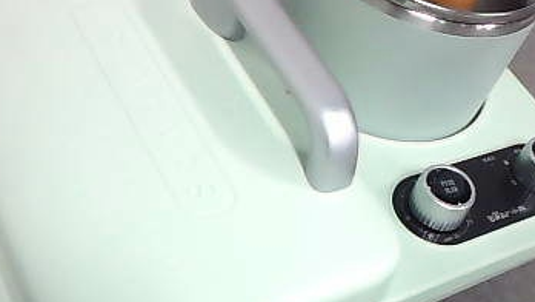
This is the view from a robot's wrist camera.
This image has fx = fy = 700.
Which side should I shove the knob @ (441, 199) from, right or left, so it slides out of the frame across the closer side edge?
left
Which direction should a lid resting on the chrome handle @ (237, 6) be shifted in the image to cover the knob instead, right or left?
right
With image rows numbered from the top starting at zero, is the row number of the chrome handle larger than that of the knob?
no
